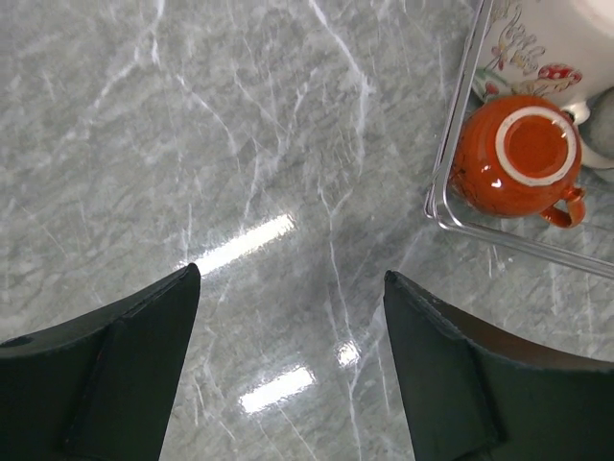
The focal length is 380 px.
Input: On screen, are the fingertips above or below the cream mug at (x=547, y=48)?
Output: The fingertips appear below the cream mug at (x=547, y=48) in the image.
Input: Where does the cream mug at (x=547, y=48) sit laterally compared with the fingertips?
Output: Best guess: 0.142 m to the right.
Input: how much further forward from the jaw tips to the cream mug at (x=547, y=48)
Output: Estimated 0.137 m.
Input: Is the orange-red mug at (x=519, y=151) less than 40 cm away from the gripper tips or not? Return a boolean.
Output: true
